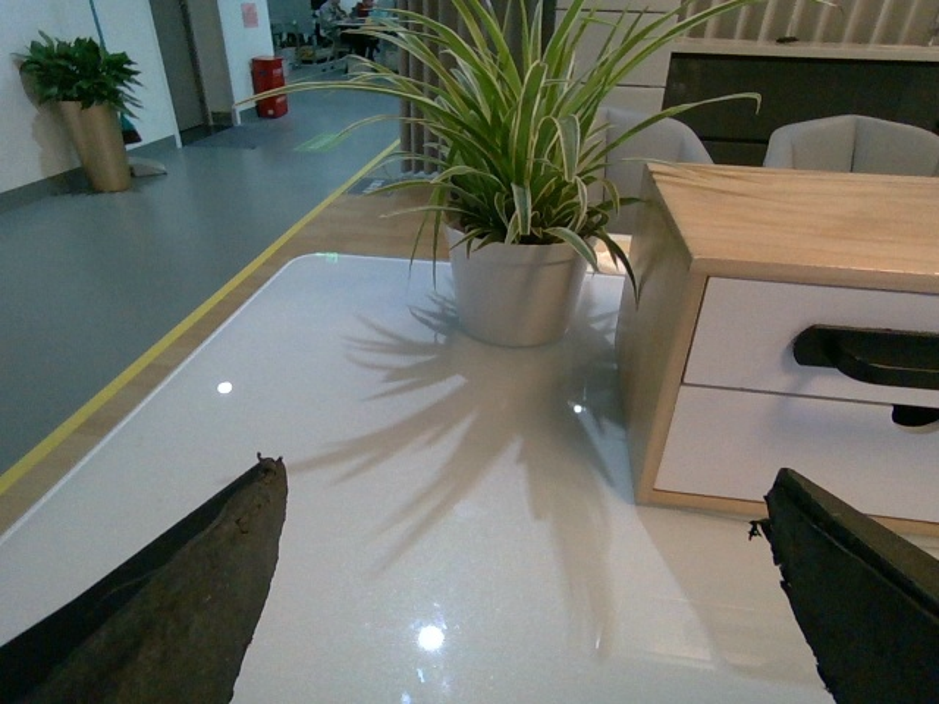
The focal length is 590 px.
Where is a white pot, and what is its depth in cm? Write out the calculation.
Pixel: (517, 291)
Endpoints: (451, 282), (578, 302)
Size in pixels = sqrt((578 - 451)^2 + (302 - 282)^2) = 129 px
Physical size ≈ 14.6 cm
Distance from the camera = focal length * physical size / size in pixels = 590 * 14.6 / 129 = 66.8 cm
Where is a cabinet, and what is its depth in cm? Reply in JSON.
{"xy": [762, 222], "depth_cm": 41.9}
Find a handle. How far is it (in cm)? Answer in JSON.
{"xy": [873, 352], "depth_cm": 34.6}
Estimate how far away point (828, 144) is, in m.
1.232
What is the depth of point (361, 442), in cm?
53.3
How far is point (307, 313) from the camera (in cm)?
73.8
